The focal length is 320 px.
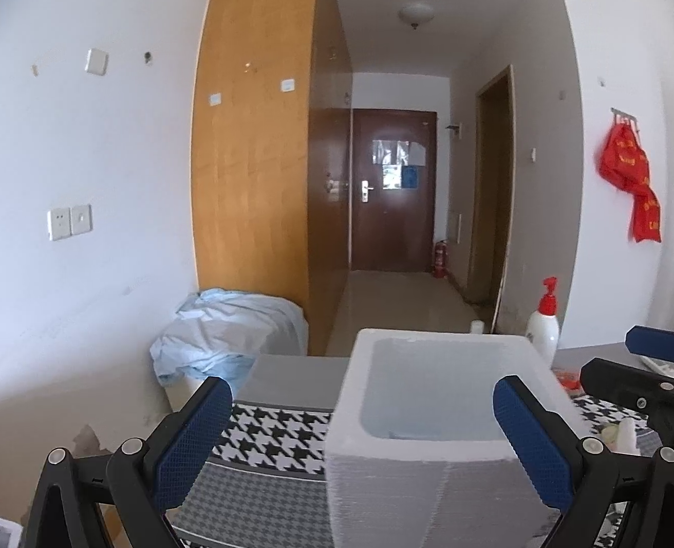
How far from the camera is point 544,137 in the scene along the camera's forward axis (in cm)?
138.9

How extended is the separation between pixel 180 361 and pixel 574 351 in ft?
4.039

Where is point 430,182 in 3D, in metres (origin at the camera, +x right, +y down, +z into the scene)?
(1.134, -1.141, 3.672)

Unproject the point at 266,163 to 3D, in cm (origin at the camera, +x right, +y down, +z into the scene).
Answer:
(-32.3, -49.6, 134.4)

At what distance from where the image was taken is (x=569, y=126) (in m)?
1.125

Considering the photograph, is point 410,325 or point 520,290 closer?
point 520,290

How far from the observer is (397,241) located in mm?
3908

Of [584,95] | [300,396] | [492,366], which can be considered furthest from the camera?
[584,95]

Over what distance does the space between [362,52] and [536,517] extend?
368.6 cm

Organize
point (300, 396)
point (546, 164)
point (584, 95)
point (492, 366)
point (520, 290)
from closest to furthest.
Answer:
point (492, 366) < point (300, 396) < point (584, 95) < point (546, 164) < point (520, 290)

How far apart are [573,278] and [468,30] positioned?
2.318 meters

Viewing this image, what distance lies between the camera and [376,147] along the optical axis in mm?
3640

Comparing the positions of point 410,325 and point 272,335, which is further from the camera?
point 410,325

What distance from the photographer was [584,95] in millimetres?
968

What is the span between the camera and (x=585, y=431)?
0.143 meters

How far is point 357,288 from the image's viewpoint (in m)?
3.375

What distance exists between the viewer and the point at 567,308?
124.6 cm

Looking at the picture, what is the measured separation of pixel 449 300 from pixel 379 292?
28.12 inches

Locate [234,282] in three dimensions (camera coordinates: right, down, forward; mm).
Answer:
(-510, 42, 1517)

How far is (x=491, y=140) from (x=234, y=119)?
7.250 feet

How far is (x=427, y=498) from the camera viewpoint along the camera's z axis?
0.158m

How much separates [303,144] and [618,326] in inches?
75.31

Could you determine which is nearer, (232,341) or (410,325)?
(232,341)
